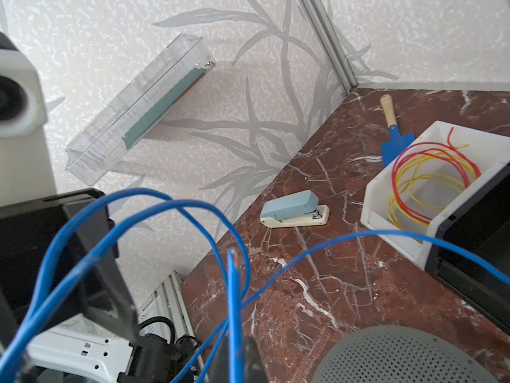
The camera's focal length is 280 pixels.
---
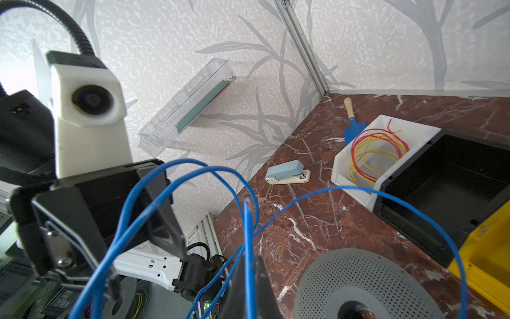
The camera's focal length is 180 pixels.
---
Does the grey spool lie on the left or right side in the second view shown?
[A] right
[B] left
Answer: A
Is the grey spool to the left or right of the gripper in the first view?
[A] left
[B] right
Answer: B
